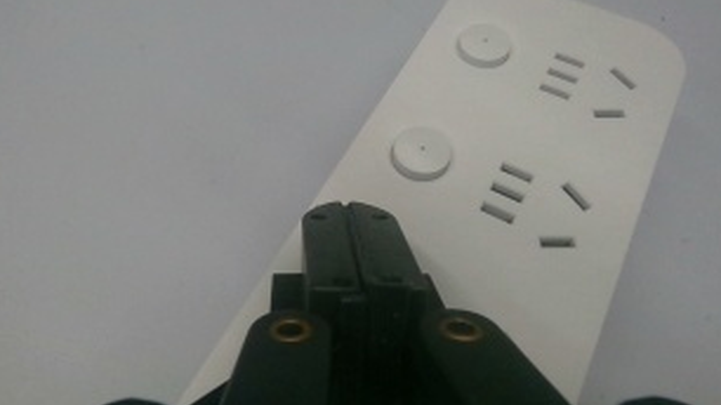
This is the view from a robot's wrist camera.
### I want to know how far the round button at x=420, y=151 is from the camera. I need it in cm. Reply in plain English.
From where the picture was taken, the round button at x=420, y=151 is about 12.4 cm away.

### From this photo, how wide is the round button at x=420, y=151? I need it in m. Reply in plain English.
The span of the round button at x=420, y=151 from edge to edge is 0.014 m.

